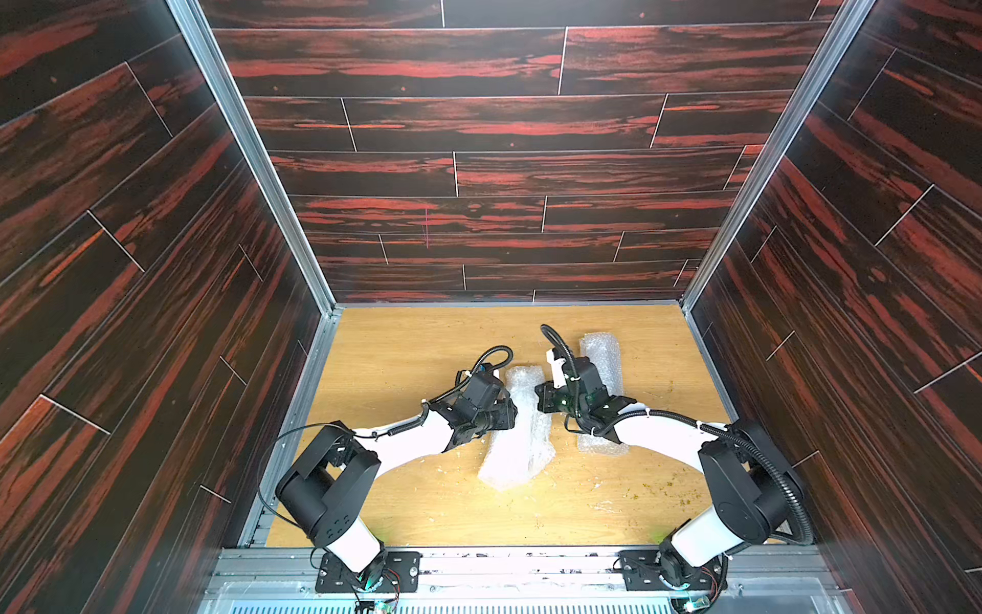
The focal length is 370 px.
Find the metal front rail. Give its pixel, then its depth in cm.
(453, 580), 74.3 cm
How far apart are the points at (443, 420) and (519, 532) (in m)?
0.36
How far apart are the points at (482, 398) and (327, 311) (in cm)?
79.5
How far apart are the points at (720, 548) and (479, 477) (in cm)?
45.0
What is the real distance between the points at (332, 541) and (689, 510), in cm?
73.8
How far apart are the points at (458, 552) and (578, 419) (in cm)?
38.0
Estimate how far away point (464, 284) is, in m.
1.19
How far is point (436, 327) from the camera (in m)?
1.17
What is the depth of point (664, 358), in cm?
108.8
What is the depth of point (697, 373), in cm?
107.5
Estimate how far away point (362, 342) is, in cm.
112.8
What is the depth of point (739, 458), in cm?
50.9
